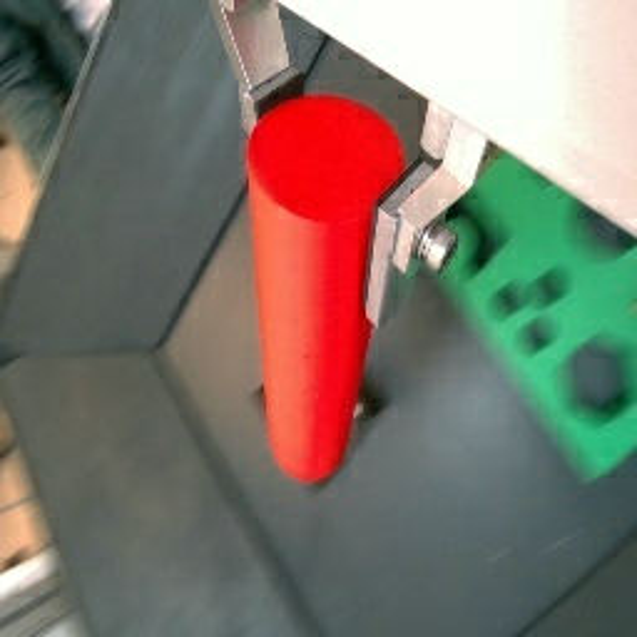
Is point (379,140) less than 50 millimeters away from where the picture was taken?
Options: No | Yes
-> No
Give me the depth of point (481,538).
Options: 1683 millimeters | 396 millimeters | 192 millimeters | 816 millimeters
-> 396 millimeters
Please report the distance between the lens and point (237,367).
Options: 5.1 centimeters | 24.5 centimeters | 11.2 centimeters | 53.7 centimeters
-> 53.7 centimeters
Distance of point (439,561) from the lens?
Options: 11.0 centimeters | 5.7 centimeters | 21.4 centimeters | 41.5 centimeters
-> 41.5 centimeters
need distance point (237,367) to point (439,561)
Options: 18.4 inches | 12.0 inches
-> 12.0 inches
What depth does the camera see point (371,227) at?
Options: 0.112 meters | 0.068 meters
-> 0.112 meters
